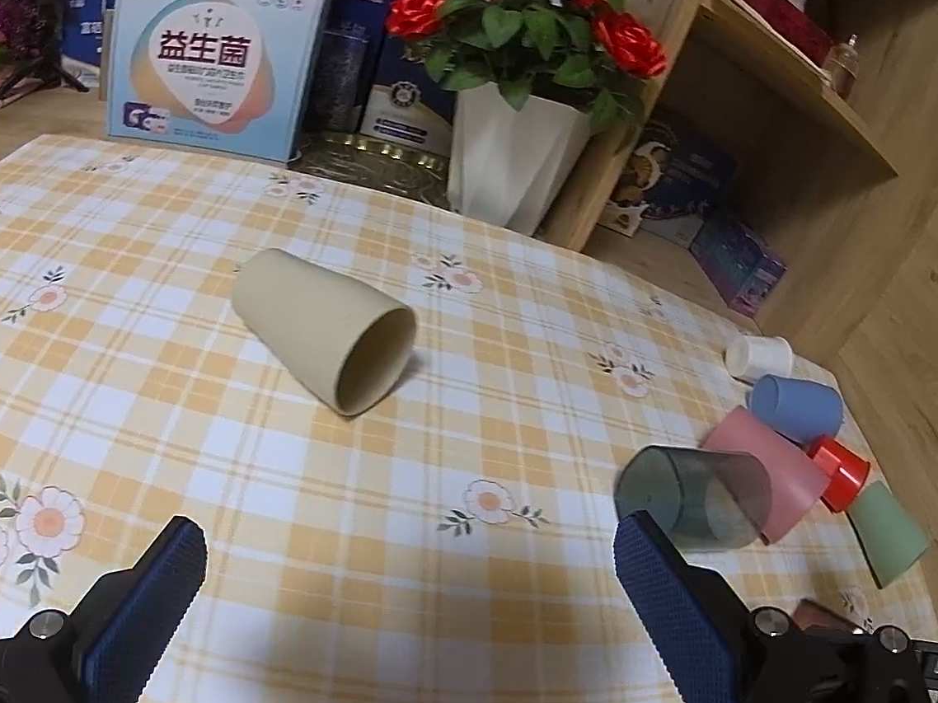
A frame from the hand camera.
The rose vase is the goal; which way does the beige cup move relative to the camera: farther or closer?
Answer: Farther
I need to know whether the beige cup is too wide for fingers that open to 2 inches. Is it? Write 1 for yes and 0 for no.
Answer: 1
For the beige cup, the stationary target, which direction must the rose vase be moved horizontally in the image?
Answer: Left
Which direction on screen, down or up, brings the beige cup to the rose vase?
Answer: Up
